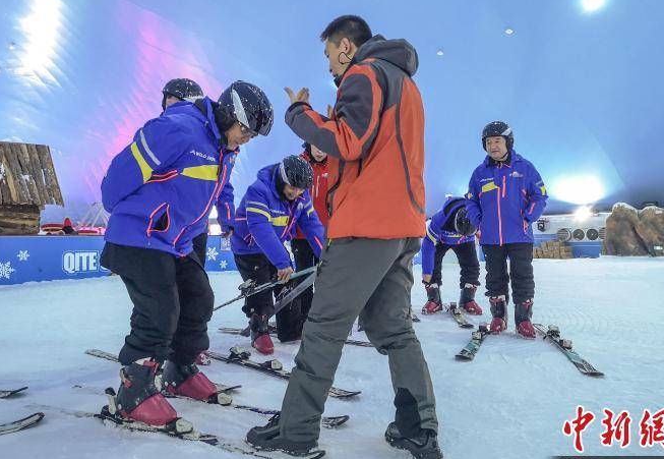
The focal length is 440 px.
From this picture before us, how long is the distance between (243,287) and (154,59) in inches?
798

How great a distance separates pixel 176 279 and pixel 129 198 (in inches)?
18.5

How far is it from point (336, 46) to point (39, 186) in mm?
8178

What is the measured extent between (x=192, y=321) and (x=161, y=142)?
908 millimetres

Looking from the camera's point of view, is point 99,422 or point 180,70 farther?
point 180,70

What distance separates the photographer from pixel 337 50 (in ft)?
6.39

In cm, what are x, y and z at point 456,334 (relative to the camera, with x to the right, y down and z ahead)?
(113, 95, 392)

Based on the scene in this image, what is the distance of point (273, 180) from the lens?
360 cm

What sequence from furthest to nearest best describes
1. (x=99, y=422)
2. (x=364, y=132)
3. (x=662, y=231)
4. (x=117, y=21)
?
(x=117, y=21), (x=662, y=231), (x=99, y=422), (x=364, y=132)

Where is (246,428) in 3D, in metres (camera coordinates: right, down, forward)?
(-0.36, 0.85, 1.85)

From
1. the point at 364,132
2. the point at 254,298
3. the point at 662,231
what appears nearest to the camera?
the point at 364,132

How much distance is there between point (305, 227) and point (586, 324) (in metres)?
2.83

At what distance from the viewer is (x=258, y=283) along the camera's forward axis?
12.1 ft

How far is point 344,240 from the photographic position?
1.62m

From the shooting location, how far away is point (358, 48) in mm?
1884

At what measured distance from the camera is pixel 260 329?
3.43 m

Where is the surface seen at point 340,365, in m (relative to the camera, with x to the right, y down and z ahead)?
(0.05, 0.91, 2.89)

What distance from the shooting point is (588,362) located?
2804mm

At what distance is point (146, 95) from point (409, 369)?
2312 cm

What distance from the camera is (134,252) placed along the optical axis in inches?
74.9

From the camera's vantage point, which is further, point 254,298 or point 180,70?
point 180,70

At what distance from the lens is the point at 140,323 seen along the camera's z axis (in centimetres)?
187
